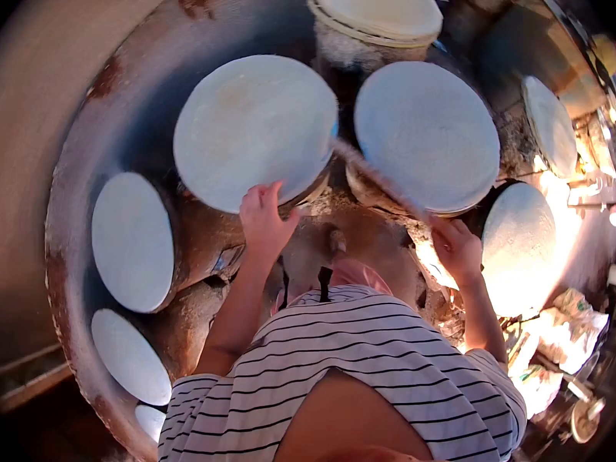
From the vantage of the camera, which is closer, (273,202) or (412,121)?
(273,202)

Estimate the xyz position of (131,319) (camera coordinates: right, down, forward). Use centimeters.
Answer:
(-51.5, 26.6, 51.6)

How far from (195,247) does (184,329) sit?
12.95 inches

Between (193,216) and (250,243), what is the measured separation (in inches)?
11.69

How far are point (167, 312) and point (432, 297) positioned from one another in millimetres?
1187

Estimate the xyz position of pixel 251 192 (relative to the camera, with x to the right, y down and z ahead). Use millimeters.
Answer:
(-97, -66, 395)

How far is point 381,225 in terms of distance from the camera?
4.213ft

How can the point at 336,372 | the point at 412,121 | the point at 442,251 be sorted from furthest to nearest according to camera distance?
the point at 412,121
the point at 442,251
the point at 336,372

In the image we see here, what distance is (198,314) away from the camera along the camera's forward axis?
0.79 metres

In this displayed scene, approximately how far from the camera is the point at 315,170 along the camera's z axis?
1.477ft

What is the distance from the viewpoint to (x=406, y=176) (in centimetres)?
44.7

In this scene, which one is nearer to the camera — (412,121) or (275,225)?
(275,225)

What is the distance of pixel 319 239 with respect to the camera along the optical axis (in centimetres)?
126.9

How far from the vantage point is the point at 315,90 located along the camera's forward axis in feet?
1.42

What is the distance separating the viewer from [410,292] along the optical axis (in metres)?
1.27

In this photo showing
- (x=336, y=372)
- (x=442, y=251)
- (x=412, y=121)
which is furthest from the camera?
(x=412, y=121)

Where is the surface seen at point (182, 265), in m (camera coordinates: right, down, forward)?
(-0.294, 0.084, 0.497)

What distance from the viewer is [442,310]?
95.6cm

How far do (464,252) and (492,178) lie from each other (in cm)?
26.7

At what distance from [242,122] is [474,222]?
62.8cm

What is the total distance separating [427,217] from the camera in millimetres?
395

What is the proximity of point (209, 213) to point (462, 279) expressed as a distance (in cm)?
67.4
